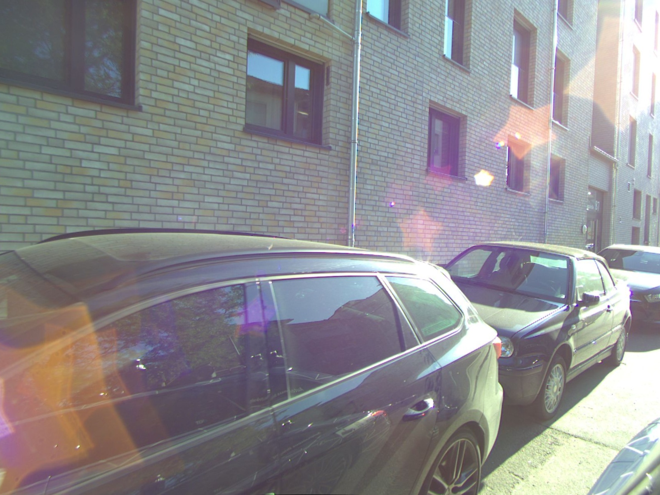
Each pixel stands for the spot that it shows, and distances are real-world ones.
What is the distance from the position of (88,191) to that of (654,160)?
997 inches

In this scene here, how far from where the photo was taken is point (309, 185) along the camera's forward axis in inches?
227

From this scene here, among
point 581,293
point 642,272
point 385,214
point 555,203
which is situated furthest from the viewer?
point 555,203

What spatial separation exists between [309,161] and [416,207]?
8.37ft

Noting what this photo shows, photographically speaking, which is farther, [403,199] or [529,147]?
[529,147]

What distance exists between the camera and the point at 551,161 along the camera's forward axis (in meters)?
11.4

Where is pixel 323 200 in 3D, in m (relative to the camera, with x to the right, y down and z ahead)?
(-0.10, -0.66, 5.99)

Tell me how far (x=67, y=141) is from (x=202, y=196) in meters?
1.45

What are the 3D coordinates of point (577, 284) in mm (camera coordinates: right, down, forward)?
(2376, 342, 4081)

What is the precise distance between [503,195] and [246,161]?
6.86 meters

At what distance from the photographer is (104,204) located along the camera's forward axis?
161 inches

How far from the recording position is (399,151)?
7.07 m

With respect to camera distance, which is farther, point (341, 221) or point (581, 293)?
point (341, 221)

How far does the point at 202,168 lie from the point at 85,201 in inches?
51.3

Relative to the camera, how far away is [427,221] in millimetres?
7683

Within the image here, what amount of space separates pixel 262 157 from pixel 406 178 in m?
2.92

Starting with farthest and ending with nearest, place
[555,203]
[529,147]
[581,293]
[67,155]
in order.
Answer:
[555,203] > [529,147] > [581,293] > [67,155]

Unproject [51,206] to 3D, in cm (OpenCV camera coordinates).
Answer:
(-266, -38, 378)

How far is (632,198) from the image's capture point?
18042 millimetres

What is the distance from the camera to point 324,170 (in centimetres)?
598

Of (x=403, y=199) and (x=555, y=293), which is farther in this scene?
(x=403, y=199)

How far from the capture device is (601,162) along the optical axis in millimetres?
15169

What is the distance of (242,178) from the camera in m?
5.10
